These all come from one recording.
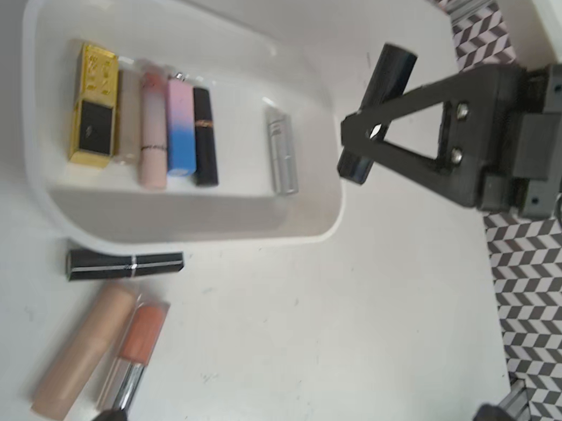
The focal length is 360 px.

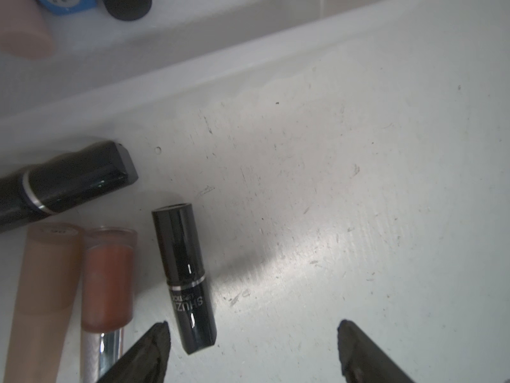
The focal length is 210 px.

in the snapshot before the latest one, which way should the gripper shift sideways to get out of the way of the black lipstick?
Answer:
left
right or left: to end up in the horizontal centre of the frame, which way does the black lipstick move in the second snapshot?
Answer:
right
